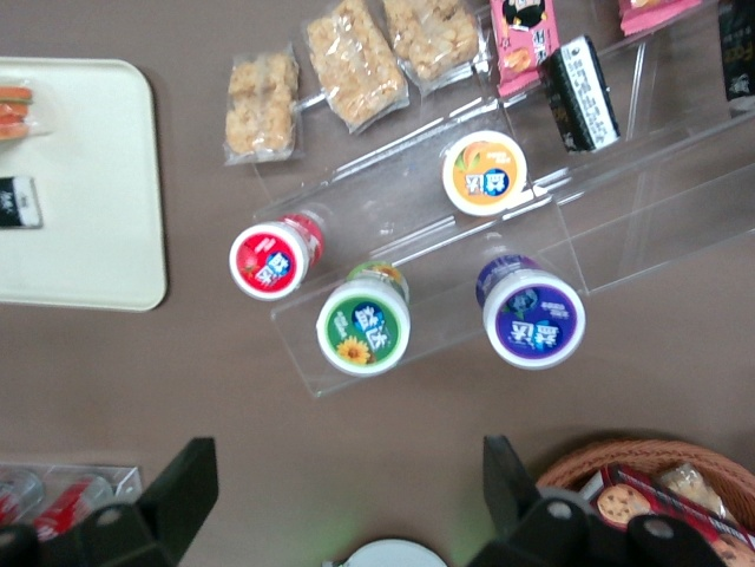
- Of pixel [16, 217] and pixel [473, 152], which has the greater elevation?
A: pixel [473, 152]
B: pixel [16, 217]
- A
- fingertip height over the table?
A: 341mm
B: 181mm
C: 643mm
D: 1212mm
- A
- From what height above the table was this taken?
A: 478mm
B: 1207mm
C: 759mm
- A
